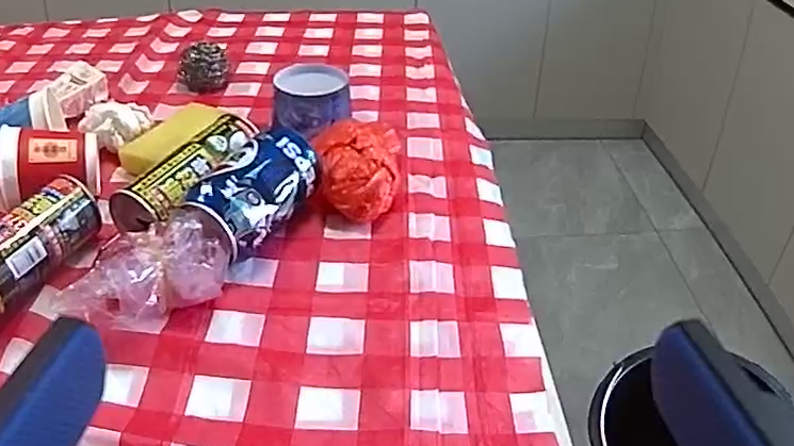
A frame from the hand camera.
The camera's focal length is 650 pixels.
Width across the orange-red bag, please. 6.0cm
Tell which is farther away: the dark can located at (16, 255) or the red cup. The red cup
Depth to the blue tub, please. 55.0cm
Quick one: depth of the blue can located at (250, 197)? 41.7cm
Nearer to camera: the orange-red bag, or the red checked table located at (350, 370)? The red checked table
